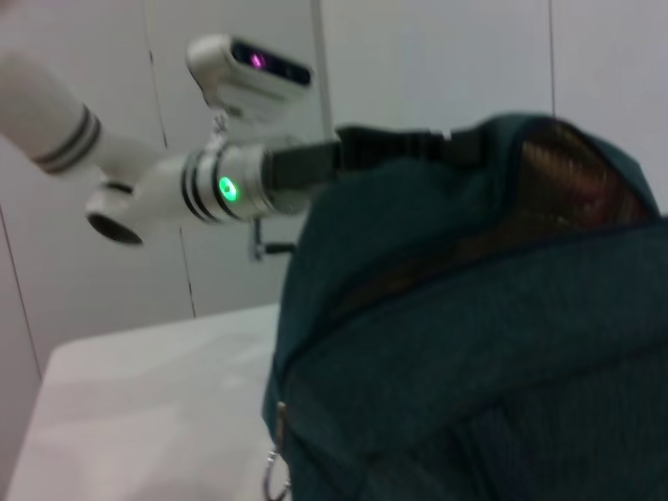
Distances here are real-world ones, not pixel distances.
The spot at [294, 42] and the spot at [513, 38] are 0.66 m apart.
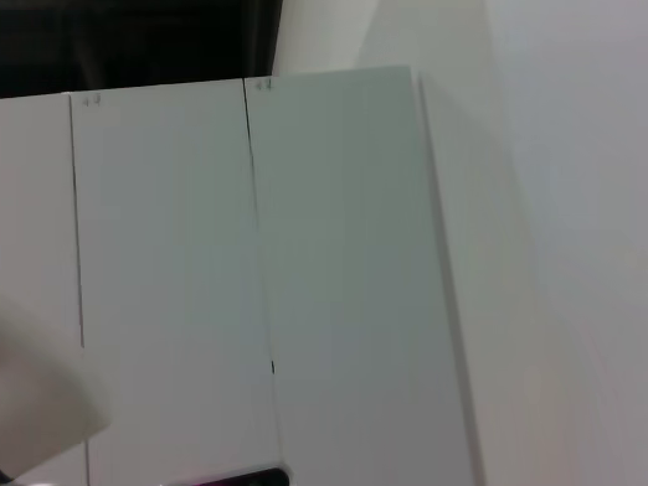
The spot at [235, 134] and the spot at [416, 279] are 0.43 m apart.
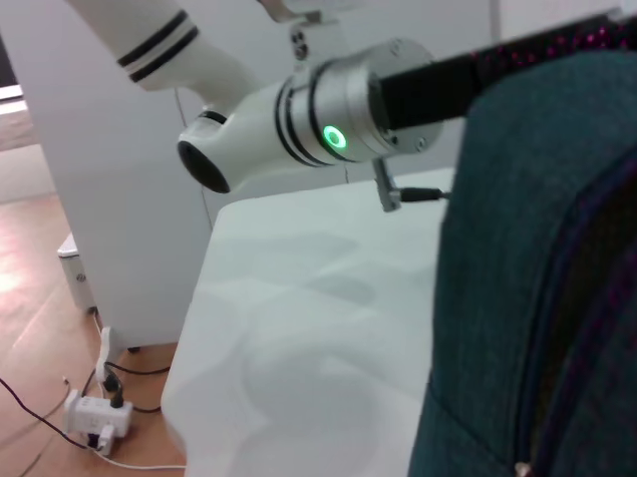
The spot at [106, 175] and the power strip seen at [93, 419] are 0.67 m apart.
